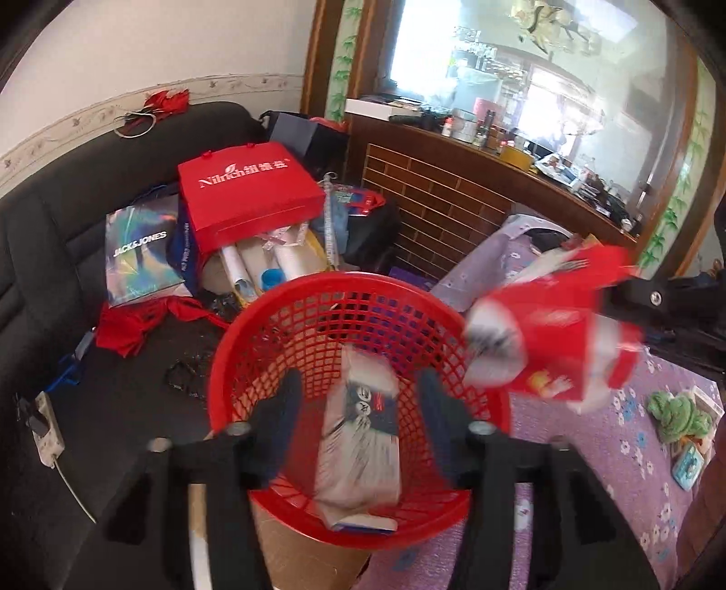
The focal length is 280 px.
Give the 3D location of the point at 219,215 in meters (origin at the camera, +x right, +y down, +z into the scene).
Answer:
(-0.325, -0.200, 0.562)

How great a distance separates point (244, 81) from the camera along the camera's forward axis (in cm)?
88.1

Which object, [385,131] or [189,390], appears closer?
[189,390]

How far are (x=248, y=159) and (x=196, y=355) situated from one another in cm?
55.7

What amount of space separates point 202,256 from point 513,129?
1.074 m

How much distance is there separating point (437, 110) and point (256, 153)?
26.01 inches

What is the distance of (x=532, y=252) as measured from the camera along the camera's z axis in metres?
0.427

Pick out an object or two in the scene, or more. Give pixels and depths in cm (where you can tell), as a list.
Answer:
- black sofa (55, 236)
- red Nilrich bag (245, 191): 61.9 cm
- red mesh basket (272, 309)
- green cloth (672, 409)

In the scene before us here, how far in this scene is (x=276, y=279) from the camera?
0.623 meters

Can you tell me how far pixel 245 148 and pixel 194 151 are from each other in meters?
0.185

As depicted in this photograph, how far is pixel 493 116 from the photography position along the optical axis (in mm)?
751

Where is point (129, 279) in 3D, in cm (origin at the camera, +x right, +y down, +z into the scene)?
(-56.3, -5.6, 50.4)

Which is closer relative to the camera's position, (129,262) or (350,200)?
(129,262)

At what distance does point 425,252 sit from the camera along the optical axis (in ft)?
3.507

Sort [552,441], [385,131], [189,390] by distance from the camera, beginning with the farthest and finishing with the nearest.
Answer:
1. [385,131]
2. [189,390]
3. [552,441]

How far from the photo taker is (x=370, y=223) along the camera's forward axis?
88.3 centimetres

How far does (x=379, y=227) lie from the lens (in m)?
0.910

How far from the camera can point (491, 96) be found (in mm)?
752
